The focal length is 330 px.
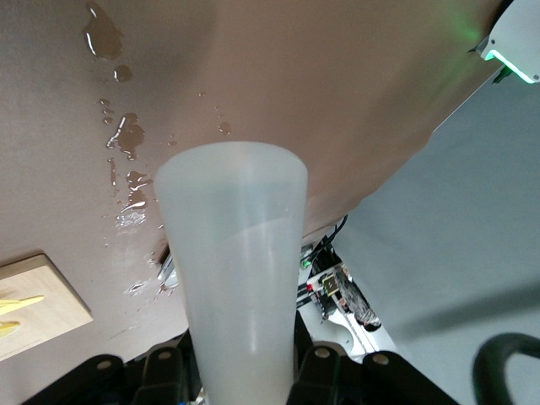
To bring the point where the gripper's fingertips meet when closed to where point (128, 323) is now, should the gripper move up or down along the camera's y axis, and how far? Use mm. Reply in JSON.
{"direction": "down", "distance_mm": 279}

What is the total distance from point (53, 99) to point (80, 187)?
117mm

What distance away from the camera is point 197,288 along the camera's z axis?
0.404 feet

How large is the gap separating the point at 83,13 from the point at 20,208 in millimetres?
205

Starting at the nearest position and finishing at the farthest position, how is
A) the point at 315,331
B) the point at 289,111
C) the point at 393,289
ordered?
the point at 289,111 → the point at 315,331 → the point at 393,289

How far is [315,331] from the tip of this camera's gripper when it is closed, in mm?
1049

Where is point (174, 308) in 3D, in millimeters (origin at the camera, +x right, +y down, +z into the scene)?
(-314, 336, 1046)

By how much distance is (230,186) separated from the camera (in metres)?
0.115

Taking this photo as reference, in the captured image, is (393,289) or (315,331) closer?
(315,331)

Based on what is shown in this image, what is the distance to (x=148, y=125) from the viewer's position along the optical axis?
294 millimetres

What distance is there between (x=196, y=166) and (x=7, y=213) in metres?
0.288

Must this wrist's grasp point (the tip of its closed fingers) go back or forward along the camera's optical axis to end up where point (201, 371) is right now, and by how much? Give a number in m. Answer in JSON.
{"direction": "back", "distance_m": 0.035}

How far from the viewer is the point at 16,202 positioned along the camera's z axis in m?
0.293

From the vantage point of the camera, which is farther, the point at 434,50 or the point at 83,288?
the point at 83,288

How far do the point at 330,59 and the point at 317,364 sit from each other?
0.318 metres

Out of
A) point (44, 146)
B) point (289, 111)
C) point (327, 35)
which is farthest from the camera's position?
point (289, 111)

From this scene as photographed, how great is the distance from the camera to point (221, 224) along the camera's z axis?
0.116 meters

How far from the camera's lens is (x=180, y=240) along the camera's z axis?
12.2cm

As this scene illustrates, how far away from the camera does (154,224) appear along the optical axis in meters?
0.469

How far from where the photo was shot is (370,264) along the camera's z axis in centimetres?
199.9

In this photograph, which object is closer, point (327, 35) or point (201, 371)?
point (201, 371)

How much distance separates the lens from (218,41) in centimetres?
25.4

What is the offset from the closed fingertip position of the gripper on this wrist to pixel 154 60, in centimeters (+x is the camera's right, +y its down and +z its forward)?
(-7.6, -16.6, 7.6)

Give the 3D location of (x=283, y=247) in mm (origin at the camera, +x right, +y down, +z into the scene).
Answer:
(5, 17, 127)

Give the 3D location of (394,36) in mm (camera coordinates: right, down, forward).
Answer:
(139, -190, 369)

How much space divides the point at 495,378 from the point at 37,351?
87.0cm

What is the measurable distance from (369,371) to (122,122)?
0.865 feet
